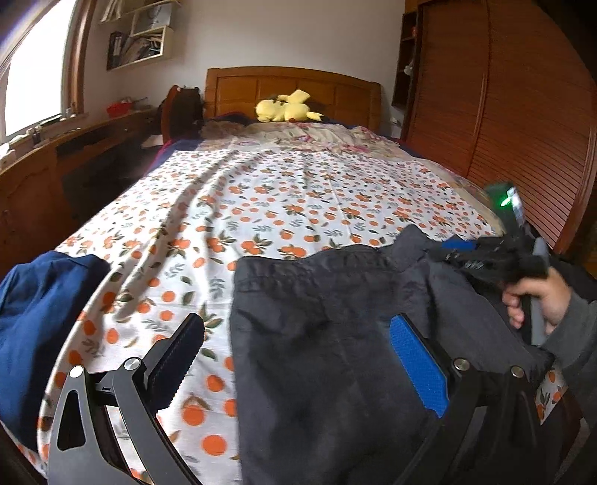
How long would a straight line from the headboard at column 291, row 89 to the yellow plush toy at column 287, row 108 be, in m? ~0.261 m
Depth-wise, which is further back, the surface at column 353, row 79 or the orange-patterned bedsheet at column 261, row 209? the surface at column 353, row 79
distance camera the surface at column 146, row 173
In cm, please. ~73.2 cm
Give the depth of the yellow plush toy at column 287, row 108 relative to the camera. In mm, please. ~1431 mm
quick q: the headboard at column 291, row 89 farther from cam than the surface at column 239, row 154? yes
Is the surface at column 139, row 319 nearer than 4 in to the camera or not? no
